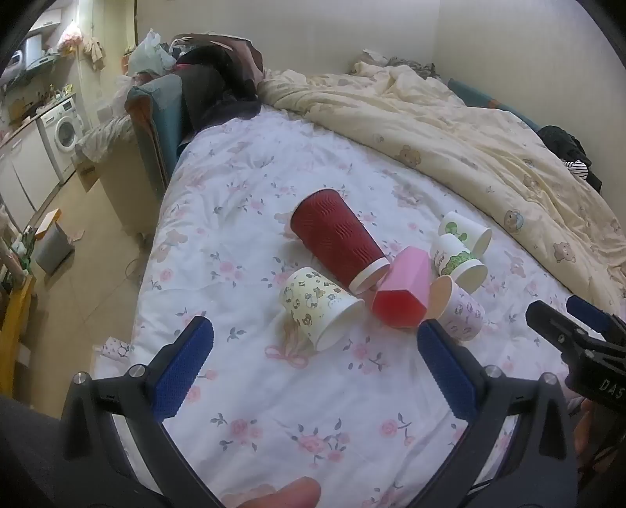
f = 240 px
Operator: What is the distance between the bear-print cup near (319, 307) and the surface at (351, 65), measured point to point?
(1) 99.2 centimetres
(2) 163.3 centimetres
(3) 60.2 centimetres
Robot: 2
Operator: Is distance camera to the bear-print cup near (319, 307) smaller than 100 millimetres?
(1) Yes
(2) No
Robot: 2
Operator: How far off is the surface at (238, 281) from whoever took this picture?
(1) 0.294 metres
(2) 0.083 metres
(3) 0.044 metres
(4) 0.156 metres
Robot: 1
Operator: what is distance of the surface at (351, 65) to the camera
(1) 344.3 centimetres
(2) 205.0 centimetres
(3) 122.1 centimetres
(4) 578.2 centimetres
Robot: 3
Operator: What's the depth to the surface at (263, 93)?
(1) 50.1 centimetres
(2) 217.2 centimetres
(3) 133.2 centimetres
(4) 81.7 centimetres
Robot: 4
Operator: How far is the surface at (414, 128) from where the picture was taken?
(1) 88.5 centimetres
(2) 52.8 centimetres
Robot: 2
